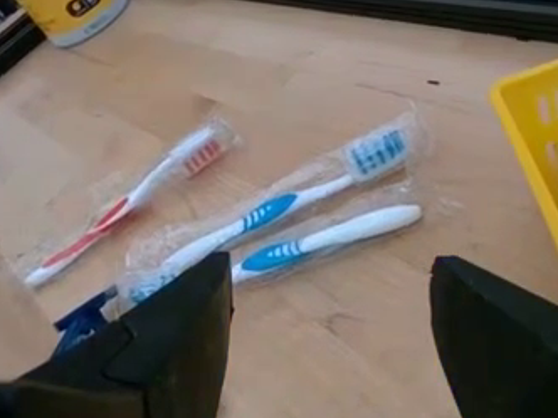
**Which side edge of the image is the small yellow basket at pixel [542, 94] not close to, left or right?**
left

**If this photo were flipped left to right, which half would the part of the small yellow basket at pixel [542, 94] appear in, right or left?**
left

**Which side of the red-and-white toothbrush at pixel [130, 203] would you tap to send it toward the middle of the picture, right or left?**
left

